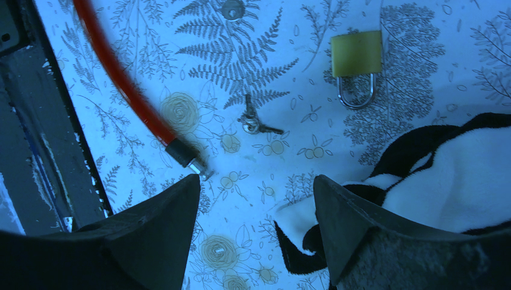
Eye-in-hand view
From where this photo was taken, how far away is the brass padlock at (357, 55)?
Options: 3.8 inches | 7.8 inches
7.8 inches
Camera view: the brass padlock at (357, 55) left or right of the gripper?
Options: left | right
right
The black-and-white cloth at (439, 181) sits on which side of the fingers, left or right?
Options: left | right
right
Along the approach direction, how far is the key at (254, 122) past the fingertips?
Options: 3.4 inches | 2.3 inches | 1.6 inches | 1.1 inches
3.4 inches
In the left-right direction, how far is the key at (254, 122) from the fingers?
left 0.1 inches
